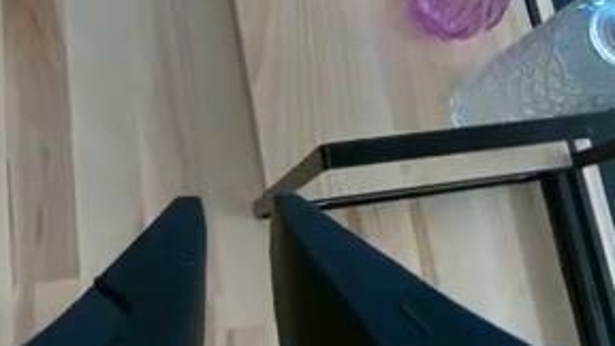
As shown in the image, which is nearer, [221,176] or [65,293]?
[65,293]

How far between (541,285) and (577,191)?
0.067 m

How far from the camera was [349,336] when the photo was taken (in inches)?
2.84

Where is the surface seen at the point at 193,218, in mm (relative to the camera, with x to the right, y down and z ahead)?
(-16, 6, 95)

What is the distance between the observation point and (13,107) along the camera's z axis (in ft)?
1.440

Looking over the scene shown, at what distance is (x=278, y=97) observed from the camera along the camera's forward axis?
43.8cm

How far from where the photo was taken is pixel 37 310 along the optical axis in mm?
420

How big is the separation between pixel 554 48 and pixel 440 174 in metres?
0.119

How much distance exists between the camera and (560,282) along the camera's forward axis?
50.6 cm

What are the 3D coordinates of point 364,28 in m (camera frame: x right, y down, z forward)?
(0.035, -0.095, 0.462)

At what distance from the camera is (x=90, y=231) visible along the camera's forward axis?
43.7 cm

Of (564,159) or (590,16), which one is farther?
(564,159)

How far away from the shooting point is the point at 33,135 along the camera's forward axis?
0.439 m

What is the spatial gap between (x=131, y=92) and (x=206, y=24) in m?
0.074

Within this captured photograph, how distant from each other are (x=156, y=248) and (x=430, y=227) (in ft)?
1.388

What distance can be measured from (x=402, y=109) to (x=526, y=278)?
0.473 feet

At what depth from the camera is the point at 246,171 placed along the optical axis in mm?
471

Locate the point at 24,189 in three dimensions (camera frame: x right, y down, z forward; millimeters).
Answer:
(-185, 12, 431)

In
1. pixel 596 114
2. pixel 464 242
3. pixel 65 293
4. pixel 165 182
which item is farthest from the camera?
pixel 464 242

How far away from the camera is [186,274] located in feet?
0.250

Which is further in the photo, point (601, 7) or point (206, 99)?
point (206, 99)

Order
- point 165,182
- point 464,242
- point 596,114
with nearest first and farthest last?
point 596,114 < point 165,182 < point 464,242

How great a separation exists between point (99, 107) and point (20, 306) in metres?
0.139
